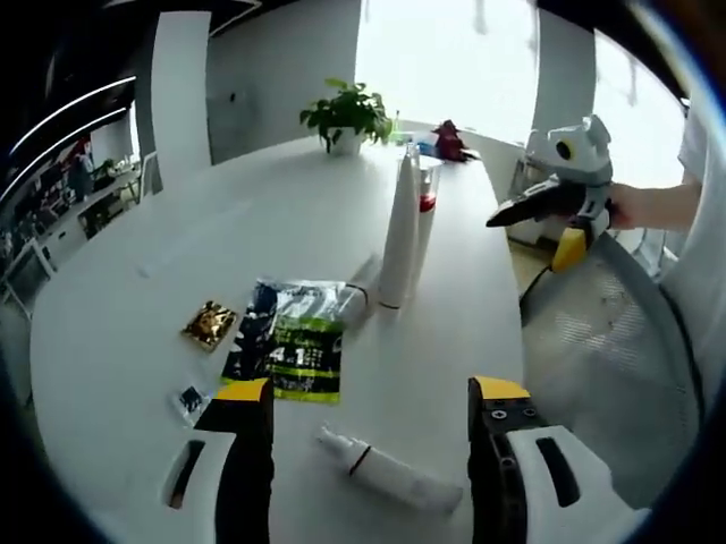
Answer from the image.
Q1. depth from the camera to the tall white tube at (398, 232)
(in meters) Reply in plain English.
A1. Measured from the camera, the tall white tube at (398, 232) is 0.186 m away.

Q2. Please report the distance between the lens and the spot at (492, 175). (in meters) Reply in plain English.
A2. From the lens, the spot at (492, 175) is about 2.015 m away.

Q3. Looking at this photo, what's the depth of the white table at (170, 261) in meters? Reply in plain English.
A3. The white table at (170, 261) sits 0.334 m from the camera.

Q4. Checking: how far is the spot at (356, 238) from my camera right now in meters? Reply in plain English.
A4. In camera coordinates, the spot at (356, 238) has a depth of 0.408 m.

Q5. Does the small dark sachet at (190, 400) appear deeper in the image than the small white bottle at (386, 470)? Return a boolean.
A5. true

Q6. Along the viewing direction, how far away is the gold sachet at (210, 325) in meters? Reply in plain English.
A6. Relative to the camera, the gold sachet at (210, 325) sits at a depth of 0.241 m.

